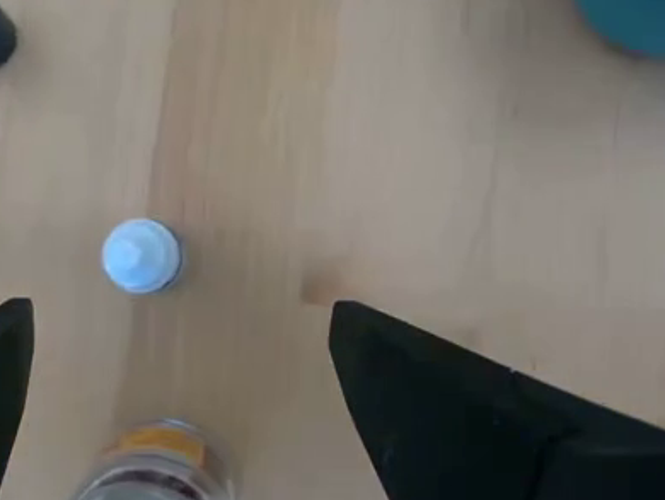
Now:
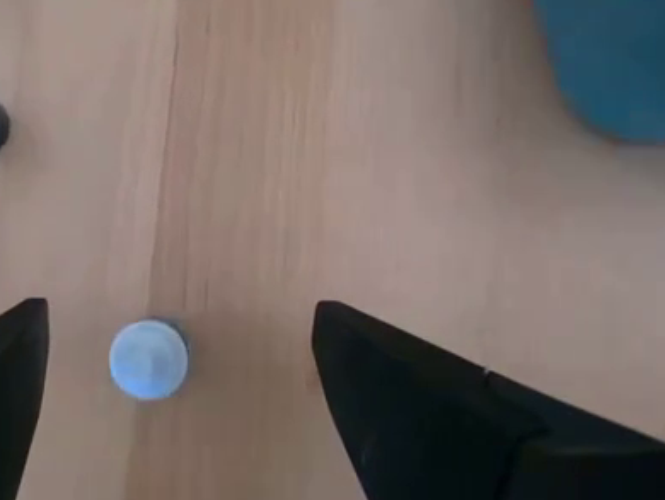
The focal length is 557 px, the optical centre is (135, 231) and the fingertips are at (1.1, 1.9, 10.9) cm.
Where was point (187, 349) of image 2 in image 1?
[180, 249]
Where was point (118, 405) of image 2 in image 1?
[113, 300]
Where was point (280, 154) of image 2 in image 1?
[283, 72]
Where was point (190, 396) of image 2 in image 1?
[184, 295]
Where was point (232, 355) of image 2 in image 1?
[227, 262]
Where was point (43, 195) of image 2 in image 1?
[48, 106]
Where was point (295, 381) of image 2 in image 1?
[289, 291]
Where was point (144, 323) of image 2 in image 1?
[139, 221]
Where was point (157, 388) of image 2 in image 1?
[147, 280]
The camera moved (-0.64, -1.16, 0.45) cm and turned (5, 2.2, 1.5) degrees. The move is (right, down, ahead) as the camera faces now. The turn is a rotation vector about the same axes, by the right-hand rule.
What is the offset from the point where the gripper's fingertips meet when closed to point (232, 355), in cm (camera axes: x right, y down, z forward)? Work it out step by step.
Match in image 1: (227, 262)
Lens distortion: small
With the camera's turn undone = (227, 262) rotated by (-5, -2.2, -1.5) degrees = (207, 309)
Disparity in y = 309 - 355 = -46 px
Pixels from centre = 309 - 231 = 78 px
Depth = (focal length * move down - pixels from centre * move ahead) / disparity = (557 * (-1.16) - 78 * 0.45) / (-46) = (-646.12 - 35.1) / (-46) = -681.22 / (-46) = 14.8 cm
Right of the camera = (x - centre x) * depth / focal length = (232 - 135) * 14.8 / 557 = 2.6 cm
Down from the camera = (y - centre y) * depth / focal length = (355 - 231) * 14.8 / 557 = 3.3 cm
Offset = (right, down, depth) - fingertips = (2.6, 3.3, 14.8) - (1.1, 1.9, 10.9) = (1.5, 1.4, 3.9) cm
Between the fingers? no
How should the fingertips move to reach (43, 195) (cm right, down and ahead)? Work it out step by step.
Match in image 1: (48, 106)
Lens distortion: small
With the camera's turn undone = (48, 106) rotated by (-5, -2.2, -1.5) degrees = (25, 158)
Disparity in y = 158 - 195 = -37 px
Pixels from centre = 158 - 231 = -73 px
Depth = (focal length * move down - pixels from centre * move ahead) / disparity = (557 * (-1.16) - (-73) * 0.45) / (-37) = (-646.12 - (-32.85)) / (-37) = -613.27 / (-37) = 16.6 cm
Right of the camera = (x - centre x) * depth / focal length = (43 - 135) * 16.6 / 557 = -2.7 cm
Down from the camera = (y - centre y) * depth / focal length = (195 - 231) * 16.6 / 557 = -1.1 cm
Offset = (right, down, depth) - fingertips = (-2.7, -1.1, 16.6) - (1.1, 1.9, 10.9) = (-3.8, -3.0, 5.7) cm
Between the fingers? no
